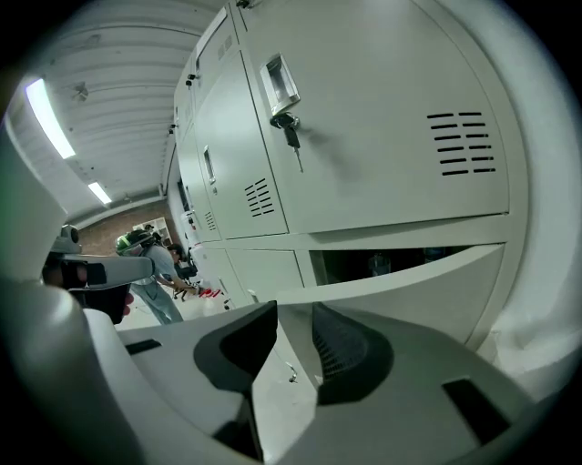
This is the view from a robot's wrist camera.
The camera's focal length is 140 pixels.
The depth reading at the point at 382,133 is 0.102 meters.
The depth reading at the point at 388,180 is 0.115 meters.
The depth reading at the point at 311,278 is 0.235 meters.
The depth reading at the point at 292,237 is 0.231 meters.
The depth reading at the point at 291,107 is 0.141 meters.
